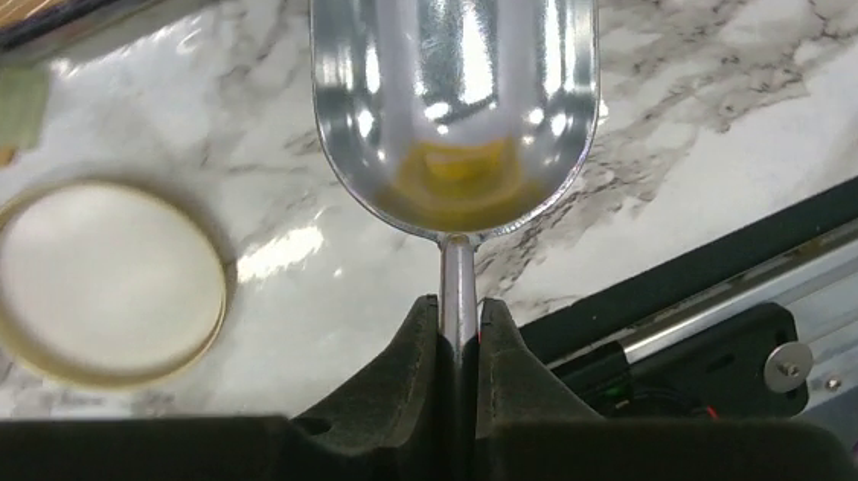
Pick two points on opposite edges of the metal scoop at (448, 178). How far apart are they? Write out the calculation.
Physical size: about 4.6 cm
Edges: (341, 181), (573, 175)
Apparent size = sqrt((573 - 341)^2 + (181 - 175)^2) = 232 px
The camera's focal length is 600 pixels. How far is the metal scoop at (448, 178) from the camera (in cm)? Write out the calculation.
Depth = focal length * physical size / apparent size = 600 * 4.6 / 232 = 11.9 cm
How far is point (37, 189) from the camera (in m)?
0.217
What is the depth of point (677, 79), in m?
0.259
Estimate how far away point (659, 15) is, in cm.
24.8
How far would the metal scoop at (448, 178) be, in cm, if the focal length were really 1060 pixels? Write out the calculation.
Depth = focal length * physical size / apparent size = 1060 * 4.6 / 232 = 21.0 cm
